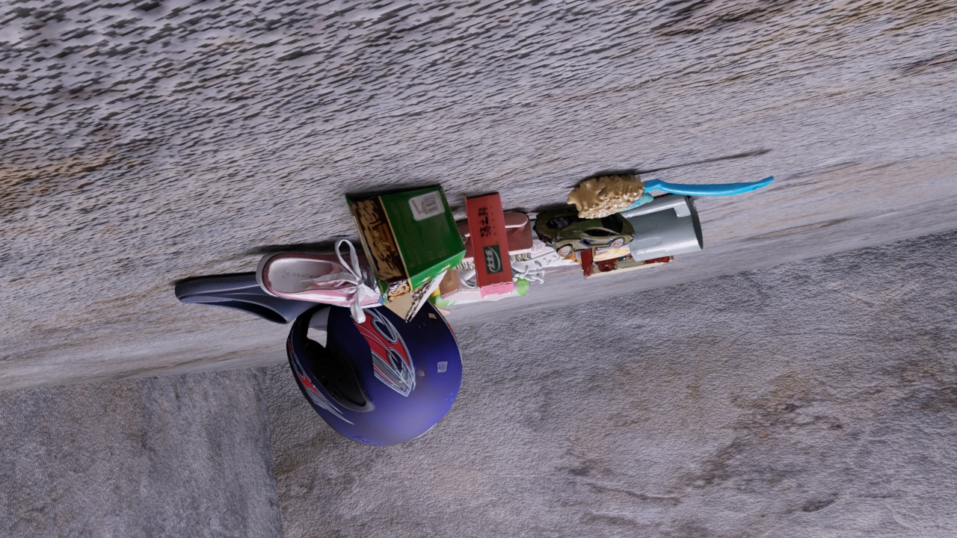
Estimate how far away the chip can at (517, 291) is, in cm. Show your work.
Edge pixels: (430, 300), (530, 285)
Actual size parallel to the image plane ≈ 20.3 cm
Size in the image = √((530 − 430)² + (300 − 285)²) = 101 px
Focal length ≈ 690 px
Distance from the camera = focal length × actual size / size in the image = 690 × 20.3 / 101 = 138.7 cm
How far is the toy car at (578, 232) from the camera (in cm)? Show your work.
Edge pixels: (538, 237), (628, 220)
Actual size parallel to the image plane ≈ 13.0 cm
Size in the image = √((628 − 538)² + (237 − 220)²) = 92 px
Distance from the camera = focal length × actual size / size in the image = 690 × 13.0 / 92 = 97.5 cm
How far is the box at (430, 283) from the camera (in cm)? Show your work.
Edge pixels: (465, 247), (404, 320)
Actual size parallel to the image plane ≈ 12.7 cm
Size in the image = √((465 − 404)² + (320 − 247)²) = 95 px
Distance from the camera = focal length × actual size / size in the image = 690 × 12.7 / 95 = 92.2 cm
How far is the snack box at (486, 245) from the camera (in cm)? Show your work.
Edge pixels: (482, 195), (497, 294)
Actual size parallel to the image plane ≈ 12.4 cm
Size in the image = √((497 − 482)² + (294 − 195)²) = 100 px
Distance from the camera = focal length × actual size / size in the image = 690 × 12.4 / 100 = 85.6 cm
